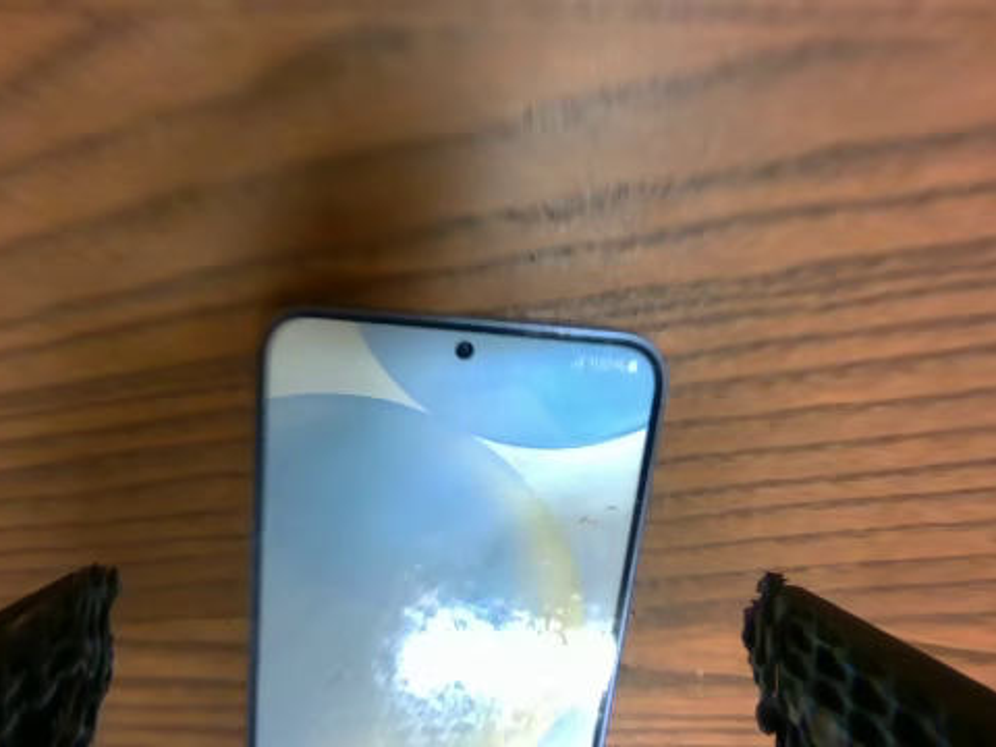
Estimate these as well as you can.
Right now, the phone at pixel (459, 432) is 4.0 cm from the gripper tips.
